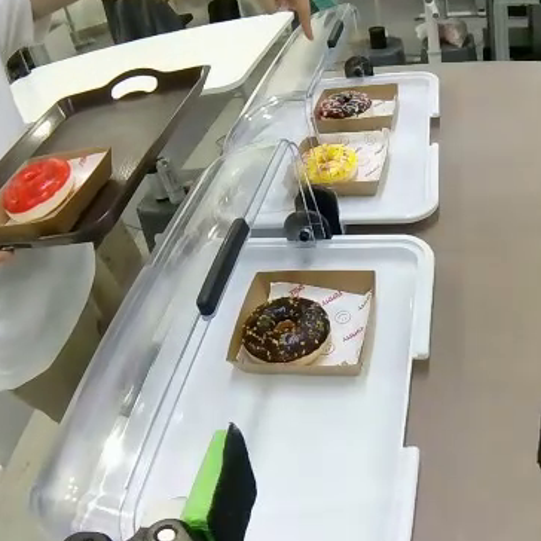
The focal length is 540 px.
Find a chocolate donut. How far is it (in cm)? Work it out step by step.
Position in the image: (289, 329)
Edge pixels: (243, 330), (329, 330)
Span in the image = 329 − 243 = 86 px
Actual span ≈ 9.1 cm
Depth = focal length × actual span / span in the image = 540 × 9.1 / 86 = 57.1 cm
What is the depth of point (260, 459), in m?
0.48
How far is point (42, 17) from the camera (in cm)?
62.1
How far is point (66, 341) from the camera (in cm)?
79.6
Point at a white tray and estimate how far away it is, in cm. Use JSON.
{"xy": [335, 470], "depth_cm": 45.8}
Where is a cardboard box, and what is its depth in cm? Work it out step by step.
Position in the image: (351, 281)
Edge pixels: (235, 323), (373, 323)
Span in the image = 373 − 235 = 138 px
Actual span ≈ 14.9 cm
Depth = focal length × actual span / span in the image = 540 × 14.9 / 138 = 58.3 cm
